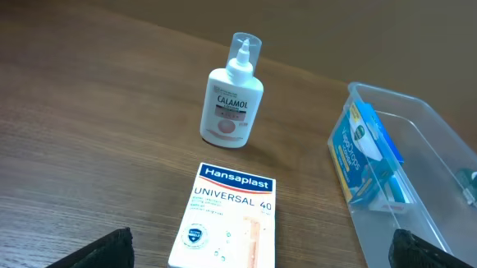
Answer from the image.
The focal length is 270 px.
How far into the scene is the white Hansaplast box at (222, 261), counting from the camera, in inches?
8.0 in

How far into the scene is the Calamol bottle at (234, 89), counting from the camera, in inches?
11.3 in

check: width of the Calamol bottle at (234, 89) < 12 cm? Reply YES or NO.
YES

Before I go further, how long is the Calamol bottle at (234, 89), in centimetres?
13.8 cm

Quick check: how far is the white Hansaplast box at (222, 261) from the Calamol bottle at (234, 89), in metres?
0.172 m

